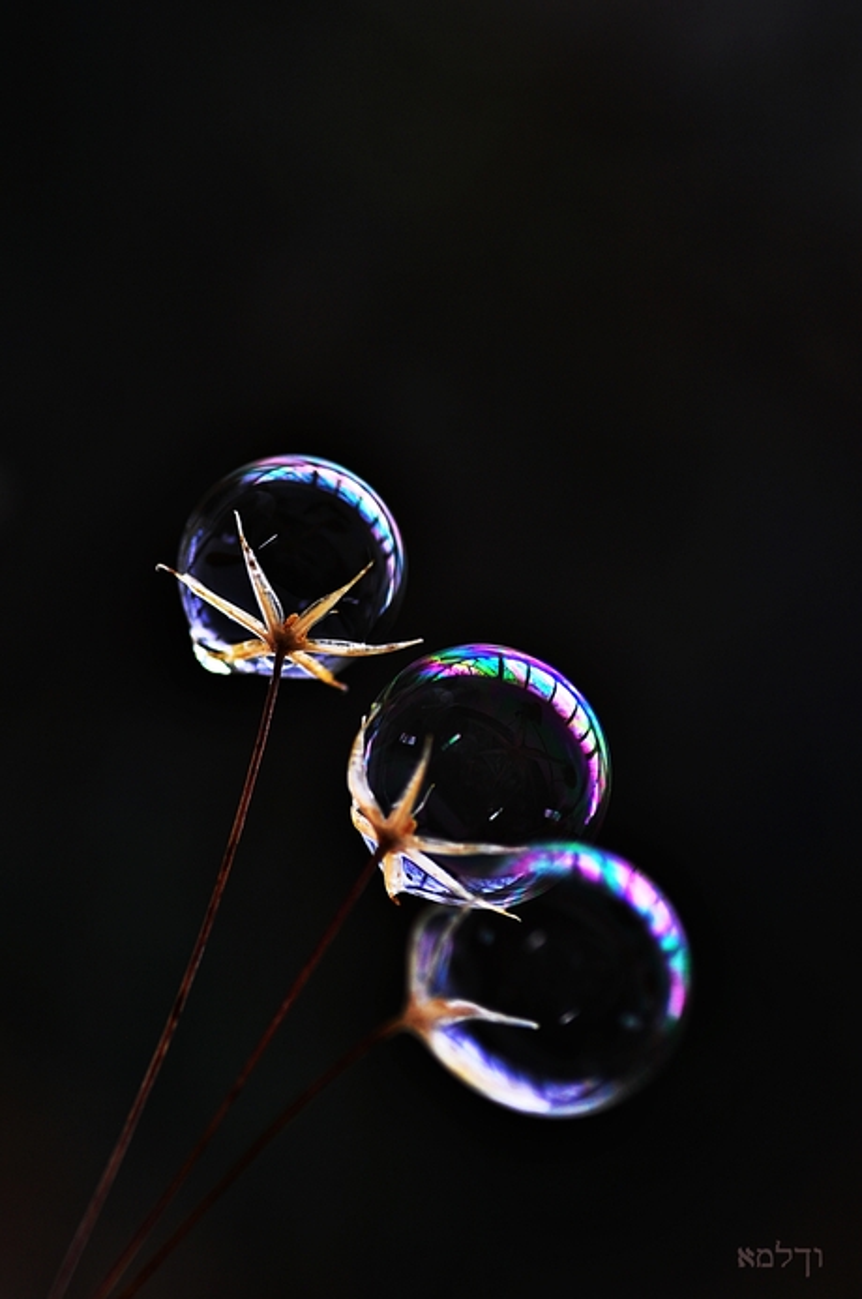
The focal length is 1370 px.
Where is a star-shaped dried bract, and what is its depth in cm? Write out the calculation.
Location: (282, 627)
Endpoints: (156, 567), (420, 643)
Span in pixels = √((420 - 156)² + (643 - 567)²) = 275 px
Actual span ≈ 2.3 cm
Distance from the camera = focal length · actual span / span in pixels = 1370 · 2.3 / 275 = 11.5 cm
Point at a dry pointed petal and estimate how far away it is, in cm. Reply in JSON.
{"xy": [454, 1015], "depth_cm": 9.2}
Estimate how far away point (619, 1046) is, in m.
0.10
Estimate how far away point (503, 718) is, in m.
0.12
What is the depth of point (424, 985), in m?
0.09
